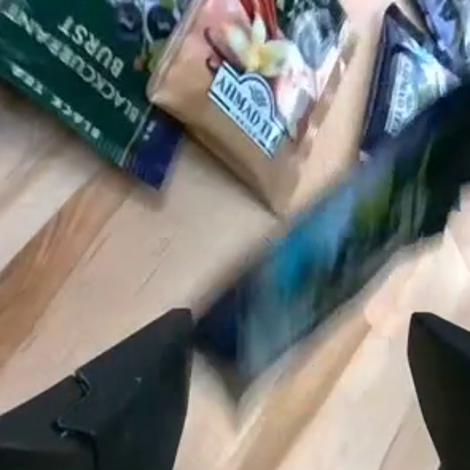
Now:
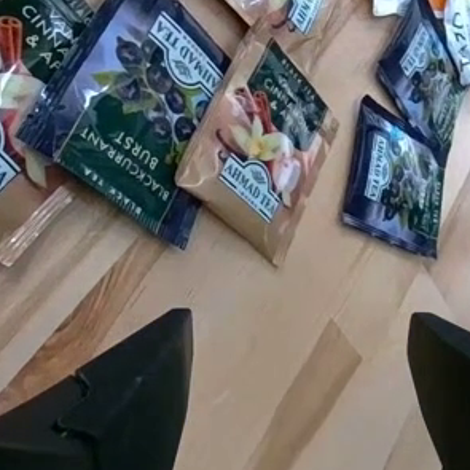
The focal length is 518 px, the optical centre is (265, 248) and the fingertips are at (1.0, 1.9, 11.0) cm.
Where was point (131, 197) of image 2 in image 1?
[85, 114]
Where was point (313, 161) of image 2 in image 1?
[326, 83]
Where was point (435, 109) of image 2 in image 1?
[468, 30]
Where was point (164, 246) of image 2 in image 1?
[132, 184]
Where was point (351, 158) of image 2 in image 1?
[371, 82]
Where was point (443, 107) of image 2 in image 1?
out of view
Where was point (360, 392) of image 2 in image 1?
[366, 367]
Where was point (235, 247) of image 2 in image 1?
[225, 189]
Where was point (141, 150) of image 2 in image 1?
[98, 47]
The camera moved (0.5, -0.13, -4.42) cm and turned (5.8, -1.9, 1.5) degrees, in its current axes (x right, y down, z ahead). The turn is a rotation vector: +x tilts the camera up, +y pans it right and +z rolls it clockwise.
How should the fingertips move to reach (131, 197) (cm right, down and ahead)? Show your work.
Same point in image 1: (85, 114)
Lens distortion: small
Without the rotation = (85, 114) rotated by (-5.8, 1.9, -1.5) degrees = (105, 174)
Shift in x = 105 - 131 = -26 px
Pixels from centre = 105 - 265 = -160 px
Depth = (focal length * move right - pixels from centre * move ahead) / shift = (518 * 0.5 - (-160) * (-4.42)) / (-26) = (259 - 707.2) / (-26) = -448.2 / (-26) = 17.2 cm
Right of the camera = (x - centre x) * depth / focal length = (131 - 265) * 17.2 / 518 = -4.4 cm
Down from the camera = (y - centre y) * depth / focal length = (197 - 248) * 17.2 / 518 = -1.7 cm
From the fingertips = (right, down, depth) - fingertips = (-4.4, -1.7, 17.2) - (1.0, 1.9, 11.0) = (-5.4, -3.6, 6.2) cm
Would the fingertips close on that exact spot? no
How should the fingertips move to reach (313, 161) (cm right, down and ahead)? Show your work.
Same point in image 1: (326, 83)
Lens distortion: small
Without the rotation = (326, 83) rotated by (-5.8, 1.9, -1.5) degrees = (338, 137)
Shift in x = 338 - 313 = 25 px
Pixels from centre = 338 - 265 = 73 px
Depth = (focal length * move right - pixels from centre * move ahead) / shift = (518 * 0.5 - 73 * (-4.42)) / 25 = (259 - (-322.66)) / 25 = 581.66 / 25 = 23.3 cm
Right of the camera = (x - centre x) * depth / focal length = (313 - 265) * 23.3 / 518 = 2.2 cm
Down from the camera = (y - centre y) * depth / focal length = (161 - 248) * 23.3 / 518 = -3.9 cm
From the fingertips = (right, down, depth) - fingertips = (2.2, -3.9, 23.3) - (1.0, 1.9, 11.0) = (1.2, -5.8, 12.3) cm
Would the fingertips close on that exact spot? no
